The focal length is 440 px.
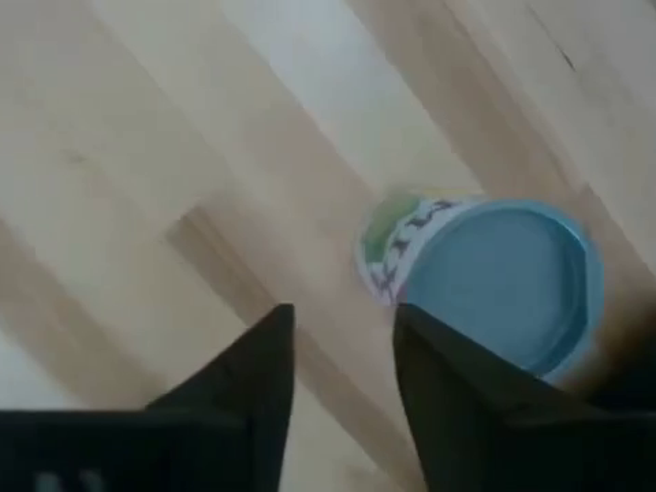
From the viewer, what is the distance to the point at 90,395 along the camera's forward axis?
0.21 meters

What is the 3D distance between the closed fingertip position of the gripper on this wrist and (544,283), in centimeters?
6.7

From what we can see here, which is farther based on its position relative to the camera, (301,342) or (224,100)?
(301,342)

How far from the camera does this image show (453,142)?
8.36 inches

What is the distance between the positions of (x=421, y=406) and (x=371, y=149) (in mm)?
141

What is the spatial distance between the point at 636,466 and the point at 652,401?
0.23m

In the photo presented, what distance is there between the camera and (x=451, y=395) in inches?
2.98

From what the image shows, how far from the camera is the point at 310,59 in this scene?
0.20 m

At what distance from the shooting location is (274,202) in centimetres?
20.6

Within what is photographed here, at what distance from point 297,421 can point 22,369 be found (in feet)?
0.45

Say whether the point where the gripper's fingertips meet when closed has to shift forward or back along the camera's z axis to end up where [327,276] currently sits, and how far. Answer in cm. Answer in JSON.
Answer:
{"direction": "forward", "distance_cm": 10.5}

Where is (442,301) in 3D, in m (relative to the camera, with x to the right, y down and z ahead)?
(0.034, 0.016, 0.133)

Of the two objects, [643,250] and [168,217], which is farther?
[643,250]

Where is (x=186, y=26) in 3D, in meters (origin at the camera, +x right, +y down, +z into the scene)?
(-0.062, -0.097, 0.189)

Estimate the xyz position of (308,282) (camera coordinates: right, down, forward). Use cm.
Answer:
(-1.0, 1.8, 21.4)

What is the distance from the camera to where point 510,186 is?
21.9 cm

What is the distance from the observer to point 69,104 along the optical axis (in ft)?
0.62

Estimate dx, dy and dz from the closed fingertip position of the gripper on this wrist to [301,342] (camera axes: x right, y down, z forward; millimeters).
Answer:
(-17, 29, 109)

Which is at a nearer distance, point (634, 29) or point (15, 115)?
point (15, 115)

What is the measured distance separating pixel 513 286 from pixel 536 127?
0.12m

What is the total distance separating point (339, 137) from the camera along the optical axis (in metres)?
0.20

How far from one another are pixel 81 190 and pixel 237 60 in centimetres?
9.2

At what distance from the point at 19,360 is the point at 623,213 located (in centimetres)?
30.8

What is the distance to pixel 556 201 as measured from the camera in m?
0.22

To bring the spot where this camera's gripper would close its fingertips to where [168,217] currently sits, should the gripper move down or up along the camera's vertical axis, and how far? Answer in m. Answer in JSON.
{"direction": "up", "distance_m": 0.032}
